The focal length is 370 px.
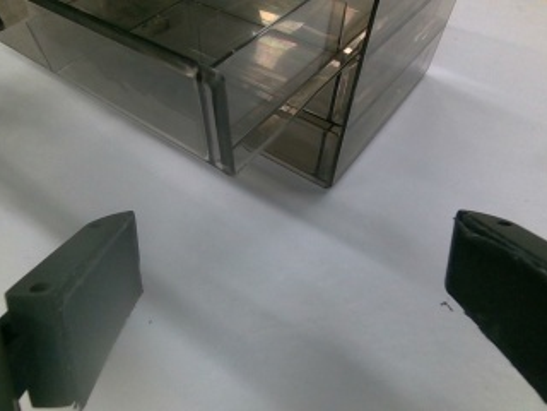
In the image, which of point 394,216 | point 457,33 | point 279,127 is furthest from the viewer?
point 457,33

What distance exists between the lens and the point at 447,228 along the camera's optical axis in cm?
17.2

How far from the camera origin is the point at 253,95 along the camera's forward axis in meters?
0.090

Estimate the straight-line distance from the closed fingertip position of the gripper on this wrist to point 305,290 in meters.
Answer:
0.045

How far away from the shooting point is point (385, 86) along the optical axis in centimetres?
17.3

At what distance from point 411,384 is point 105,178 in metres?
0.160

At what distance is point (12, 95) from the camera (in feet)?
0.728

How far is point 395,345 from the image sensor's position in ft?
0.450

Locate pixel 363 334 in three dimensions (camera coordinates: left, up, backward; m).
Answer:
(-0.033, -0.048, -0.139)

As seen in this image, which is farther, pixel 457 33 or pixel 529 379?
pixel 457 33

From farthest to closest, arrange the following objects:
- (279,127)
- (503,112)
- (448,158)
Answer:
(503,112), (448,158), (279,127)

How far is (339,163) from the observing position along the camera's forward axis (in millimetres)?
172

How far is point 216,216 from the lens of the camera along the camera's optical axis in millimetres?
170

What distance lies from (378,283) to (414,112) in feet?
0.400

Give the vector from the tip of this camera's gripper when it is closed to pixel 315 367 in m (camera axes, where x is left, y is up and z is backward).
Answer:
(-0.010, -0.048, -0.018)

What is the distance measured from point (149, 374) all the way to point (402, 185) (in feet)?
0.463

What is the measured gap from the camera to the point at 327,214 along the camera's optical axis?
6.84 inches

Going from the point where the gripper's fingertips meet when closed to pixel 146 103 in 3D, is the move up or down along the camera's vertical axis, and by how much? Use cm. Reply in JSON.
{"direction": "up", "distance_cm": 3.5}

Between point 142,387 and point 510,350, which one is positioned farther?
point 142,387

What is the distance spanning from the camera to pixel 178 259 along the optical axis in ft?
0.509

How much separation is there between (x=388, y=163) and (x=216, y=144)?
13.2 centimetres

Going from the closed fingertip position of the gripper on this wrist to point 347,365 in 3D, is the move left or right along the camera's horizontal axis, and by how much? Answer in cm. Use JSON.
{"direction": "right", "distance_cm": 2.2}

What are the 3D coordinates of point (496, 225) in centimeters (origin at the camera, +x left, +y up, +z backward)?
(-5.1, -0.4, -8.7)

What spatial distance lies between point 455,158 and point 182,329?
16.3cm

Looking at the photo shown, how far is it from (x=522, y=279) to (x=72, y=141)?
0.680 feet

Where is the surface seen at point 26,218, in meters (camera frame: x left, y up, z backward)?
(0.114, -0.006, -0.165)

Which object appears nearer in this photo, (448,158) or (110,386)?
(110,386)
